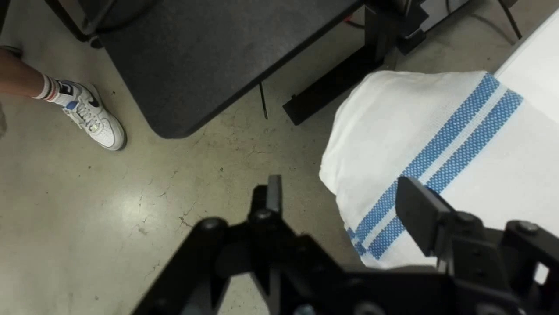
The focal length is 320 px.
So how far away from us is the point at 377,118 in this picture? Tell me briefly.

Roughly 22.8cm from the viewpoint.

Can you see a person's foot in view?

Yes, a person's foot is visible at the left.

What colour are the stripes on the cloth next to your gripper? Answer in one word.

Blue

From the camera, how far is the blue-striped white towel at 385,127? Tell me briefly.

The camera is 22.3cm from the blue-striped white towel at 385,127.

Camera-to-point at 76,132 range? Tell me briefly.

126.4cm, roughly.

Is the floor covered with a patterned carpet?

No, the floor is bare and hard, with some cracks in it.

